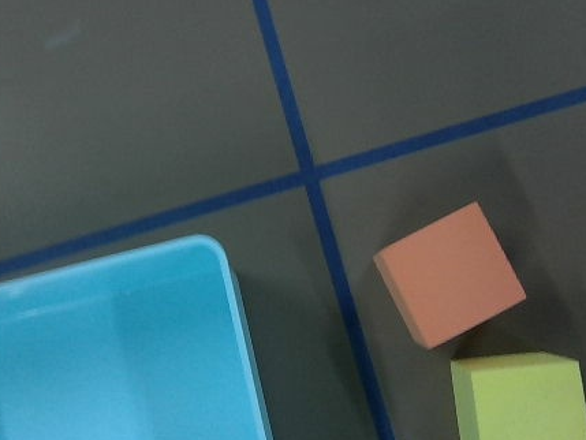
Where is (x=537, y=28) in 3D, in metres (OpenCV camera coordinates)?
(0.169, -0.133, 0.439)

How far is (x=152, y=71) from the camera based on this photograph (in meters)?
0.447

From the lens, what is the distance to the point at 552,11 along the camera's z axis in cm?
44.0

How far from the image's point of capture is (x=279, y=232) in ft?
1.416

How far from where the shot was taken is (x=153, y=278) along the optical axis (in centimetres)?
40.5

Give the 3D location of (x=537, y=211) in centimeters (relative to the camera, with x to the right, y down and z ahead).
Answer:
(16.3, -0.6, 42.5)

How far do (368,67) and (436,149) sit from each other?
2.92 inches

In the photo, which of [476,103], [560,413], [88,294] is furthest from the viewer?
[476,103]

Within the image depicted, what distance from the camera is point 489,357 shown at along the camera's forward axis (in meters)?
0.416

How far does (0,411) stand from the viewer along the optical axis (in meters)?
0.425

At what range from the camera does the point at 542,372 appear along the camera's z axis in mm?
358

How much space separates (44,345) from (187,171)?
0.153 metres

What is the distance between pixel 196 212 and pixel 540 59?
0.259m

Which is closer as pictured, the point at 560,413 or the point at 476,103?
the point at 560,413

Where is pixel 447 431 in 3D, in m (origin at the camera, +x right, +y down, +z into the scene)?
(0.100, 0.137, 0.412)

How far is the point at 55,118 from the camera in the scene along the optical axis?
44.7cm

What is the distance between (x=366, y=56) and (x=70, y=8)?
0.216 m

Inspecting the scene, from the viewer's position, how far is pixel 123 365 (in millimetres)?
425

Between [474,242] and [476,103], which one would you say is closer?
[474,242]

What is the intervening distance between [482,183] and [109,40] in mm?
280

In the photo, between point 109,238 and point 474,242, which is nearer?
point 474,242

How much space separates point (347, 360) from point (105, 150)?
0.722ft

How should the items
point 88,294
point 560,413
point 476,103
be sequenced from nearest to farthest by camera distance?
1. point 560,413
2. point 88,294
3. point 476,103
